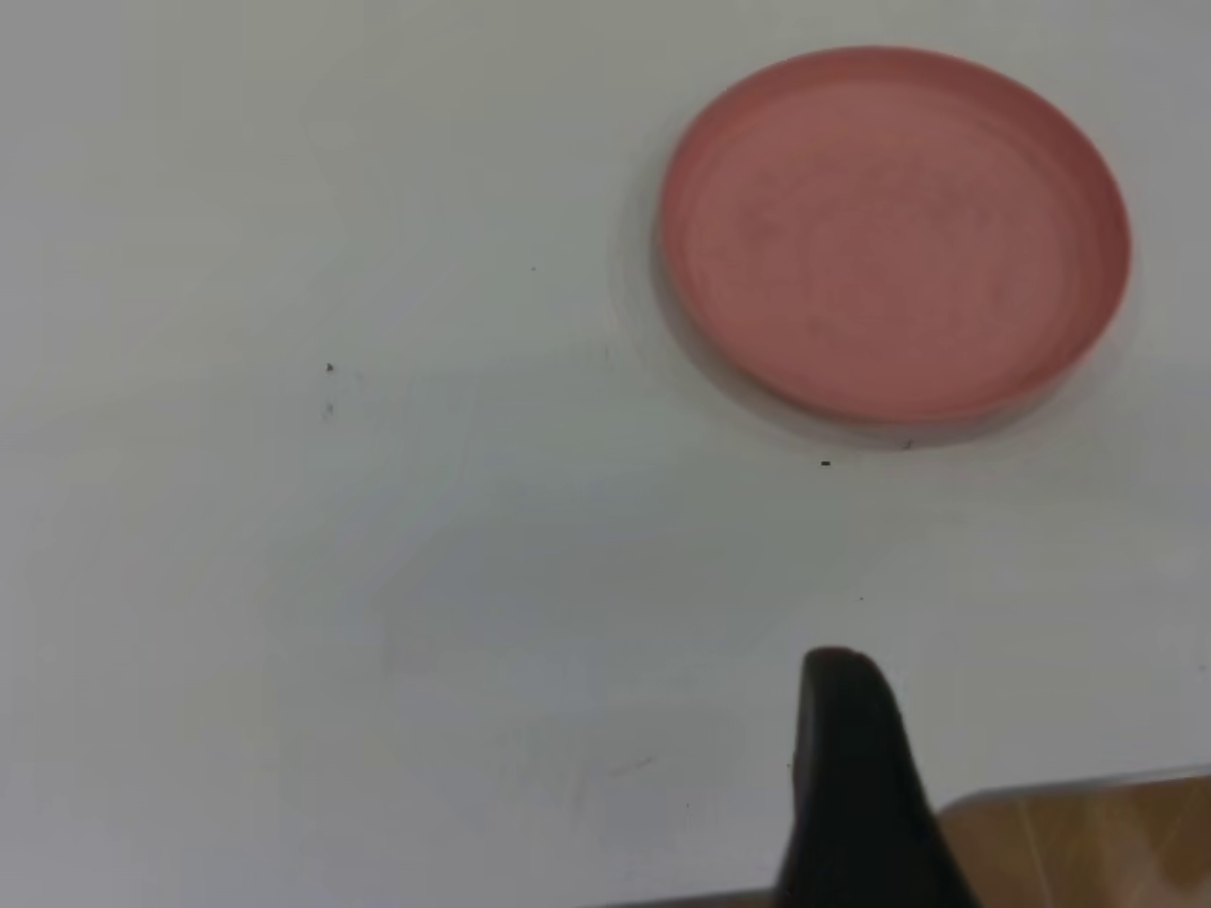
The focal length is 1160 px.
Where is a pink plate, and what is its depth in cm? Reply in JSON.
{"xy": [895, 231], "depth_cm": 52.4}
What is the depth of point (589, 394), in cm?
49.0
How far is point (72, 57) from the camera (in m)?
0.58
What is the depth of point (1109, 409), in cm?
48.2
